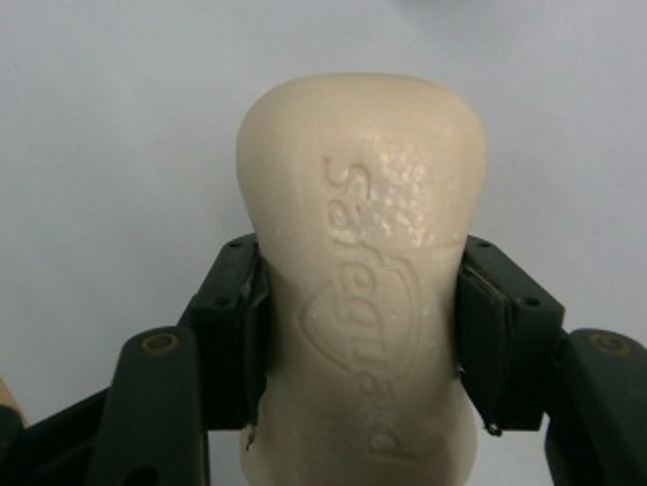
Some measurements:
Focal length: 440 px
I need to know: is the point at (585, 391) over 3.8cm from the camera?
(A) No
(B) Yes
(B)

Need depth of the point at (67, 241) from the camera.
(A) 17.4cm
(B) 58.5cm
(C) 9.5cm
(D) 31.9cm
(A)

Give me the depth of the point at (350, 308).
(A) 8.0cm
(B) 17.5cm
(A)

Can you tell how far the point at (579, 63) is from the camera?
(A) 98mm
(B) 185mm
(B)

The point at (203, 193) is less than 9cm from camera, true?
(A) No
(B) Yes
(A)

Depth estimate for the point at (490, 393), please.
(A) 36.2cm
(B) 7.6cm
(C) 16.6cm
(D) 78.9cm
(B)

